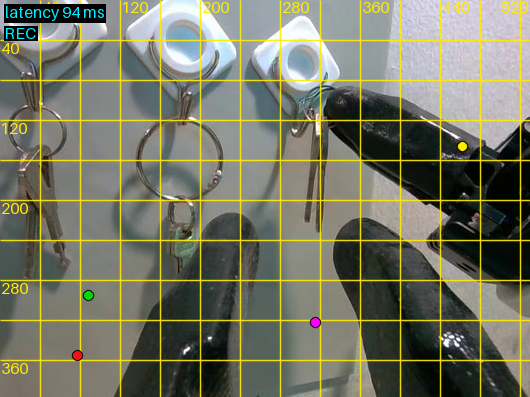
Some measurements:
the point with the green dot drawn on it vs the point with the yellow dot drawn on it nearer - The point with the yellow dot drawn on it
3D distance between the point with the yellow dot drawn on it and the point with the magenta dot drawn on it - 144 millimeters
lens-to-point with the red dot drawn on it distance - 177 millimeters
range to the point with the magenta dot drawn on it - 226 millimeters
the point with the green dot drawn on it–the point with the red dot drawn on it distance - 32 millimeters
